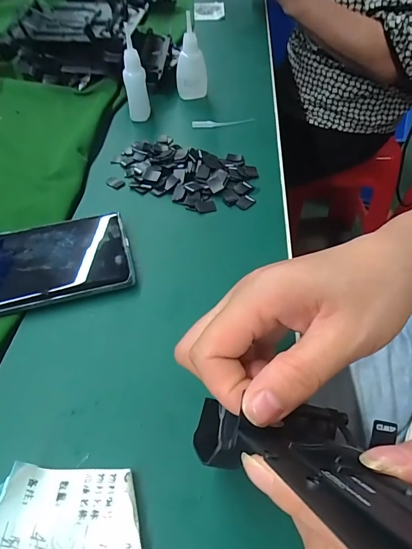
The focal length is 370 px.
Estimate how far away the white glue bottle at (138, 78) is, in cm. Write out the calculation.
Edge pixels: (126, 23), (140, 122)
Real size ≈ 10.3 cm
Size in the image = sqrt((140 - 126)^2 + (122 - 23)^2) = 100 px
Depth = focal length * real size / size in the image = 370 * 10.3 / 100 = 38.1 cm
